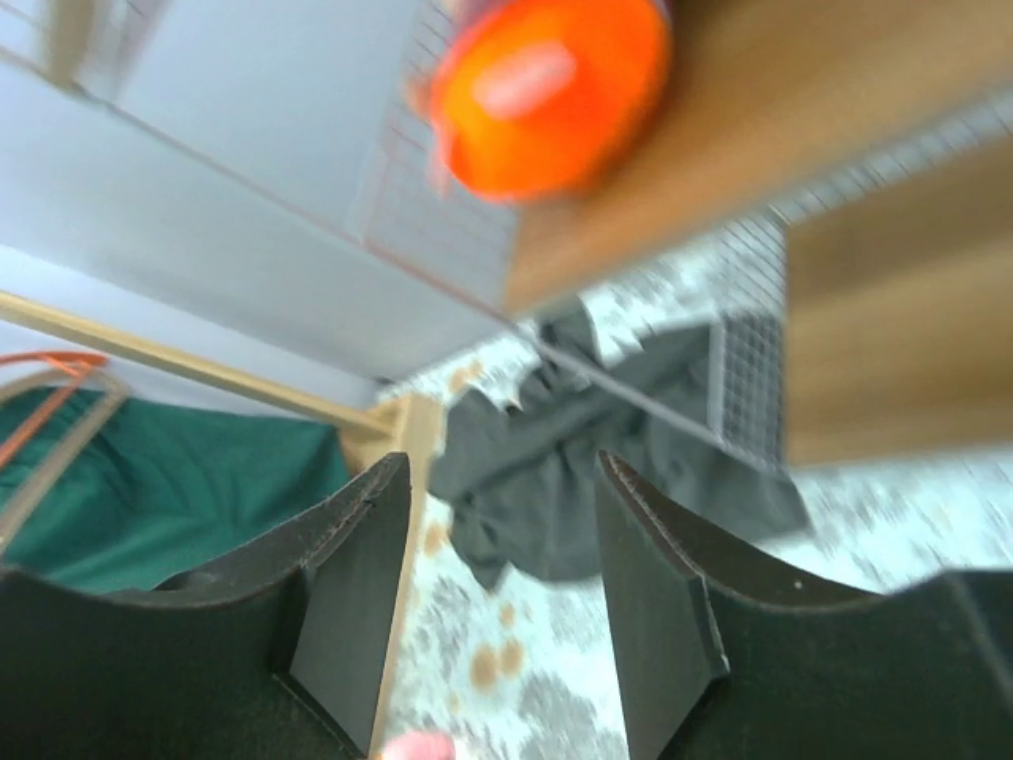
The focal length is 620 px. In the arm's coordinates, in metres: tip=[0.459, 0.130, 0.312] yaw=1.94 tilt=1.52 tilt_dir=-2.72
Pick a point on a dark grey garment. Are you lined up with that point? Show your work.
Dark grey garment: at (515, 467)
Where the gripper would land if lowered straight down: (965, 647)
Error right in the picture ≈ -0.292 m
Error up in the picture ≈ 0.209 m
Picture right, in the arm's axes = (cos(yaw), sin(yaw)) = (cos(1.94), sin(1.94)) = (-0.361, 0.933)
Picture up, in the arm's axes = (-sin(yaw), cos(yaw)) = (-0.933, -0.361)
Move = error right · picture right + error up · picture up = -0.292 · (-0.361, 0.933) + 0.209 · (-0.933, -0.361) = (-0.090, -0.348) m
New position = tip + move = (0.459, 0.130) + (-0.090, -0.348) = (0.369, -0.218) m
Length of the move = √((-0.090)² + (-0.348)²) = 0.359 m
Lined up (within 0.02 m)? 0.359 ≥ 0.02, so no
